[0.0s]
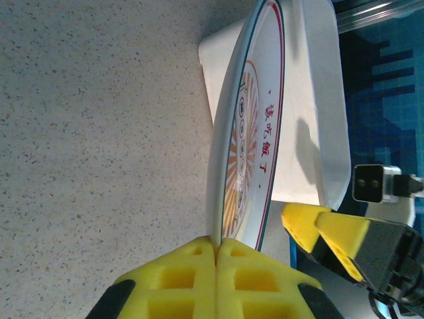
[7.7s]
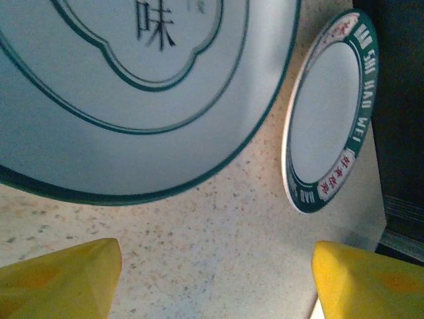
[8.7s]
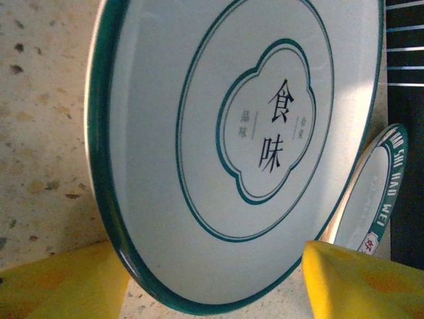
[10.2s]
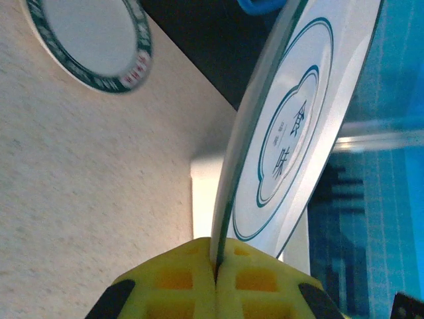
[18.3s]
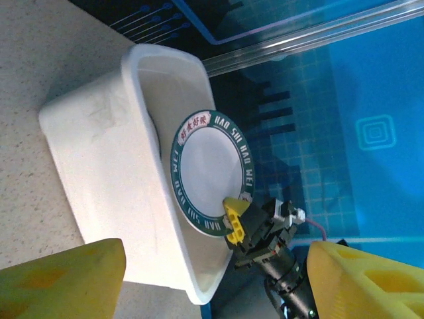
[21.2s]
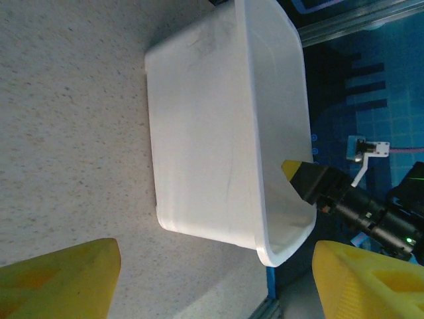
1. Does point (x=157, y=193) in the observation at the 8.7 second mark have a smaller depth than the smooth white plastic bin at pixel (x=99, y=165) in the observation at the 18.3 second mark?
Yes.
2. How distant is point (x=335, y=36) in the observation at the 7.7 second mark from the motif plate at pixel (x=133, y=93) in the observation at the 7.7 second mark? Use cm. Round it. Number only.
18
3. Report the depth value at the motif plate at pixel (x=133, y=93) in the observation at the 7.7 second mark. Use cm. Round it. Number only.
11
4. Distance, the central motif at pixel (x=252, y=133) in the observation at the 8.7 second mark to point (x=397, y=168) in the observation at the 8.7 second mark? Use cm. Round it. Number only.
26
